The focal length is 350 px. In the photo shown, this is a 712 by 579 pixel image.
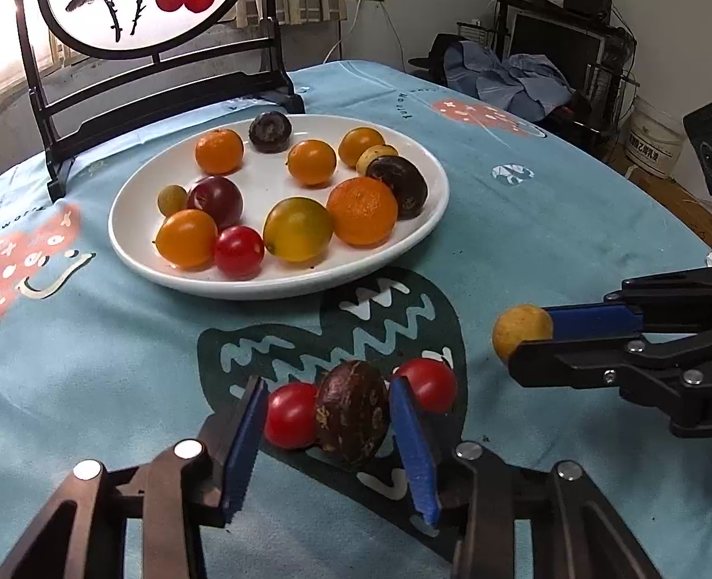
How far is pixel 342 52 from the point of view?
1030mm

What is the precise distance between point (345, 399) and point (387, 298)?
90 millimetres

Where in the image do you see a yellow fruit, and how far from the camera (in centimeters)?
(520,332), 12.4 centimeters

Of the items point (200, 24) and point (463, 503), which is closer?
point (463, 503)

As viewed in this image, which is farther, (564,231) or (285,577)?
(564,231)

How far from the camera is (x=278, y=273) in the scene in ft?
0.67

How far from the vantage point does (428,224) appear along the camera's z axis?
195 mm

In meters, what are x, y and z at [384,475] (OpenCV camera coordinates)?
(0.014, 0.079, 0.134)

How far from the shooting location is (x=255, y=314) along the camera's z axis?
18.7 centimetres

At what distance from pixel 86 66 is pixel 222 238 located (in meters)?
1.00

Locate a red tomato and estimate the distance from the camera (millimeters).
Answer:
(290, 414), 129 millimeters

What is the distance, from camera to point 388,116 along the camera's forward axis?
409 mm

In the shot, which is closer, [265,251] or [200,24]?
[265,251]

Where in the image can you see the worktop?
[43, 389]

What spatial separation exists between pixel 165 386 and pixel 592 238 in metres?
0.34

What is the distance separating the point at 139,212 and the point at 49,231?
12.8 cm

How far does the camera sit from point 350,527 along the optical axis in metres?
0.12

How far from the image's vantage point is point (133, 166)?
313 millimetres

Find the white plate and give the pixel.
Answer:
[140,258]

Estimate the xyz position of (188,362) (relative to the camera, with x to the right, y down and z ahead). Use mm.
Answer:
(-87, 38, 165)

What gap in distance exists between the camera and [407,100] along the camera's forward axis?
453mm

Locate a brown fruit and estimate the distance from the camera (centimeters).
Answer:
[353,414], 12.1 centimeters
